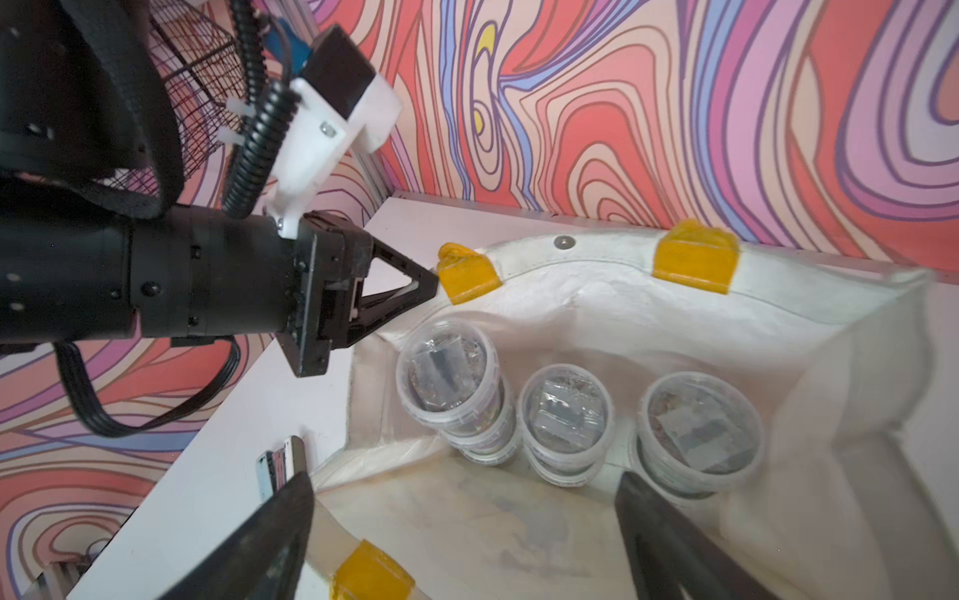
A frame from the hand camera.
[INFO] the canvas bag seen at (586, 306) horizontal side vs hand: right
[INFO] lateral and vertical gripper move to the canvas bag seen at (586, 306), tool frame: right: 0.096 meters, down: 0.037 meters
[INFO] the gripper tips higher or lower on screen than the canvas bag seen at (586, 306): lower
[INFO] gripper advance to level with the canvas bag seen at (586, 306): 0.176 meters
